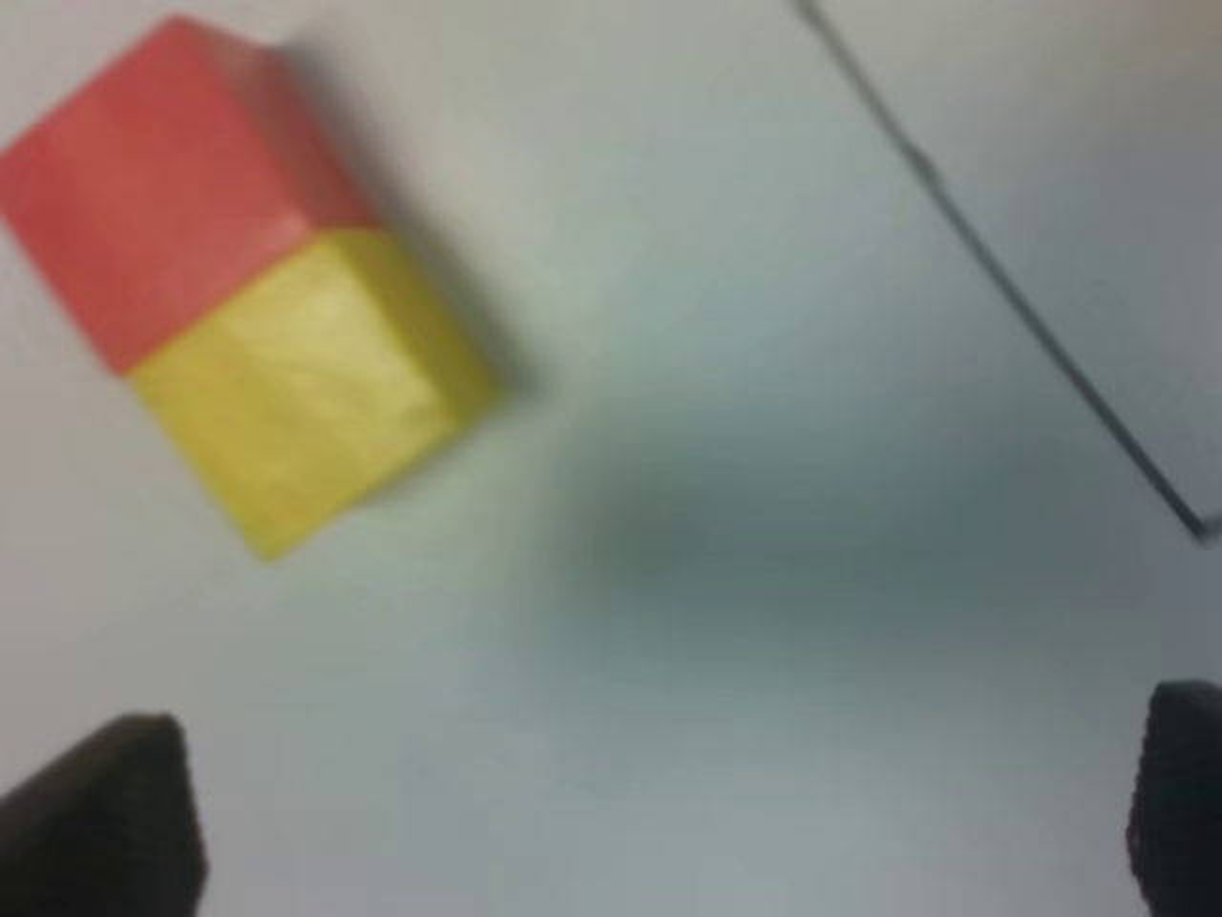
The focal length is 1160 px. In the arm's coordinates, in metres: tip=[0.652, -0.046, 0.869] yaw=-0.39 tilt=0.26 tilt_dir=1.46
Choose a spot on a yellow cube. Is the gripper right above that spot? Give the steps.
Yellow cube: at (333, 371)
Going straight down, the gripper lands at: (648, 547)
Offset right in the picture: about -0.047 m
Offset up in the picture: about 0.034 m
Picture right, in the arm's axes = (cos(yaw), sin(yaw)) = (cos(-0.39), sin(-0.39)) = (0.925, -0.380)
Picture up, in the arm's axes = (-sin(yaw), cos(yaw)) = (0.380, 0.925)
Move = offset right * picture right + offset up * picture up = -0.047 * (0.925, -0.380) + 0.034 * (0.380, 0.925) = (-0.031, 0.049) m
Goal = tip + move = (0.652, -0.046) + (-0.031, 0.049) = (0.621, 0.003) m
Distance to move = sqrt((-0.031)^2 + 0.049^2) = 0.058 m
Lined up (within 0.02 m)? 0.058 >= 0.02, so no
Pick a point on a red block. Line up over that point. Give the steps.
Red block: at (188, 170)
Going straight down, the gripper lands at: (648, 547)
Offset right in the picture: about -0.067 m
Offset up in the picture: about 0.063 m
Picture right, in the arm's axes = (cos(yaw), sin(yaw)) = (cos(-0.39), sin(-0.39)) = (0.925, -0.380)
Picture up, in the arm's axes = (-sin(yaw), cos(yaw)) = (0.380, 0.925)
Move = offset right * picture right + offset up * picture up = -0.067 * (0.925, -0.380) + 0.063 * (0.380, 0.925) = (-0.038, 0.084) m
Goal = tip + move = (0.652, -0.046) + (-0.038, 0.084) = (0.614, 0.038) m
Distance to move = sqrt((-0.038)^2 + 0.084^2) = 0.092 m
Lined up already (within 0.02 m)? 0.092 >= 0.02, so no
